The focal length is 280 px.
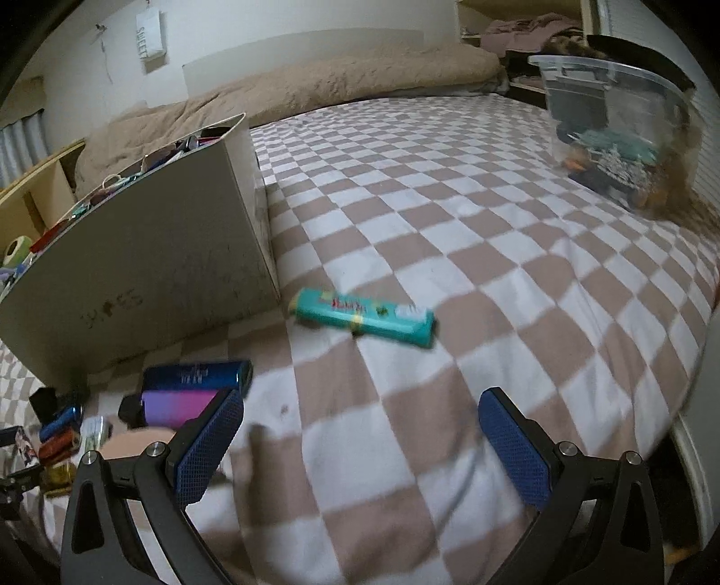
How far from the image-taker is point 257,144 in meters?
0.54

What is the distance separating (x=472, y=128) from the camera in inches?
18.22

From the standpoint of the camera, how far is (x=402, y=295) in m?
0.16

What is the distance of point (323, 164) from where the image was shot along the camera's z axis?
1.181 feet

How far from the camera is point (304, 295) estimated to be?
15.9 cm

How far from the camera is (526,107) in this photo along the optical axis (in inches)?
27.59

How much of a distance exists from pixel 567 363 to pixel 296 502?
136 millimetres

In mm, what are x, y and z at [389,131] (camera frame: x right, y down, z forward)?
(53, -356, 474)

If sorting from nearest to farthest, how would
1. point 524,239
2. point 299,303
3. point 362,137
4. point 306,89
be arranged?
1. point 299,303
2. point 524,239
3. point 362,137
4. point 306,89

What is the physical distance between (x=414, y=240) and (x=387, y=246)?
21 mm

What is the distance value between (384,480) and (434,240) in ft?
0.53

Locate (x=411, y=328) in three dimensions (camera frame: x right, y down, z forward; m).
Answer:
(0.023, 0.009, 0.133)

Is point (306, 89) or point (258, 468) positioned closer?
point (258, 468)

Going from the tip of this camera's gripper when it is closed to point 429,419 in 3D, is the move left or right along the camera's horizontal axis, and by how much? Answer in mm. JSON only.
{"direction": "right", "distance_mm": 26}

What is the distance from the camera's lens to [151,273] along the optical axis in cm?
12.9

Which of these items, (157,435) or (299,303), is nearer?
(157,435)

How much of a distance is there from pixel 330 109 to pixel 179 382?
97.3 centimetres

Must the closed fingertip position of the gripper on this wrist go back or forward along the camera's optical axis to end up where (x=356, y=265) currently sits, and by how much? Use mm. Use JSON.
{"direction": "forward", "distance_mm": 57}

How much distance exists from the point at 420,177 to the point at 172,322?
0.28m

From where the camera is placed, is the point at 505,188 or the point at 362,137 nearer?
the point at 505,188

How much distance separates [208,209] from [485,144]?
0.45 meters

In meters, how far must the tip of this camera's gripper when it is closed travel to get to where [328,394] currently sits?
0.02

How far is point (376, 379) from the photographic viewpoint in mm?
123

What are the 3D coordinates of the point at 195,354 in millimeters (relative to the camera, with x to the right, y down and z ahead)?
(-109, 30, 156)

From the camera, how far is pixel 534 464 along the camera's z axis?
6.1 cm

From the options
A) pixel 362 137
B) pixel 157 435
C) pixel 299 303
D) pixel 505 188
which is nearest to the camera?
pixel 157 435

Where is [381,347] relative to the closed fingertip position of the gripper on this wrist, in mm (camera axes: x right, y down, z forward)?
(8, -18, 6)
